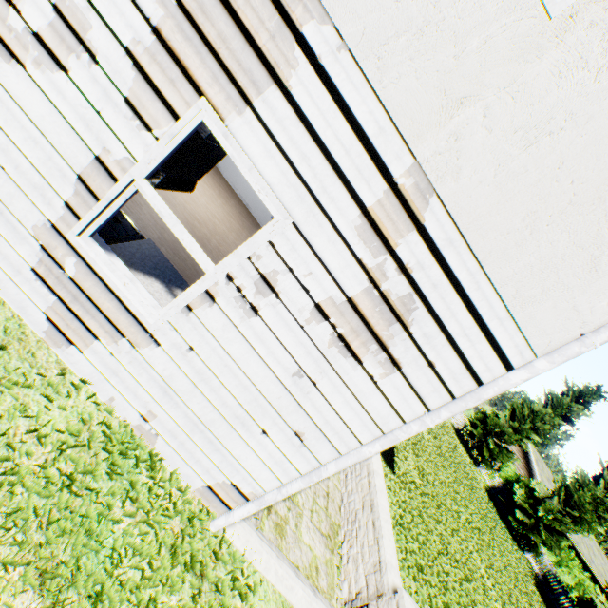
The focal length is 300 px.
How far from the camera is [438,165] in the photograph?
2.07m

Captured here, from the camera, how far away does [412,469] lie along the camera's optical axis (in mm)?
10688

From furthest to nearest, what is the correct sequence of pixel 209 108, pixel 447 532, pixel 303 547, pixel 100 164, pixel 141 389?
pixel 447 532
pixel 303 547
pixel 141 389
pixel 100 164
pixel 209 108

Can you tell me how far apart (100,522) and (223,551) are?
138 cm

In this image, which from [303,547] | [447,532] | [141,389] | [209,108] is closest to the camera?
[209,108]

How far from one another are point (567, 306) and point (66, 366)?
4.34 m

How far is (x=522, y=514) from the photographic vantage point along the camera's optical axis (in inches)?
817

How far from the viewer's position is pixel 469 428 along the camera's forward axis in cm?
2773

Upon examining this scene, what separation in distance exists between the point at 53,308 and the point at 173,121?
1.98 meters

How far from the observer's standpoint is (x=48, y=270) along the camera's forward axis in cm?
264

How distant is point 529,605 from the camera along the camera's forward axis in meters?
13.9

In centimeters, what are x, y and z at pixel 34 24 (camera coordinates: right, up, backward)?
(-185, 192, -209)

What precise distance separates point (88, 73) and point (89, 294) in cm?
166

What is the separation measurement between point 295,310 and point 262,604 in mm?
3197

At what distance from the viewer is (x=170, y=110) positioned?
2156 mm

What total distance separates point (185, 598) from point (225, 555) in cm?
51

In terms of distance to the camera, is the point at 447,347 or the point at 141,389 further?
the point at 141,389

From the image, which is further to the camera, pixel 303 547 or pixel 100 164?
pixel 303 547

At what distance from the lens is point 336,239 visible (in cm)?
229

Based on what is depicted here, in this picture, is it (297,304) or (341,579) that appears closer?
(297,304)

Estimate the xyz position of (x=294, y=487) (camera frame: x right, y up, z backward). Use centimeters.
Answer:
(-9, -175, -289)

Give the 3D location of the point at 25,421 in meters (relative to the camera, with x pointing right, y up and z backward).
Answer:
(-2.22, -0.94, -2.43)

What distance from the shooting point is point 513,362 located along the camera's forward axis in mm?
2426
